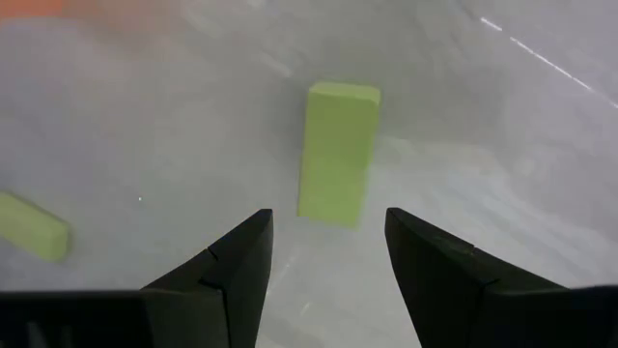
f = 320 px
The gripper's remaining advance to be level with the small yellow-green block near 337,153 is 4cm.
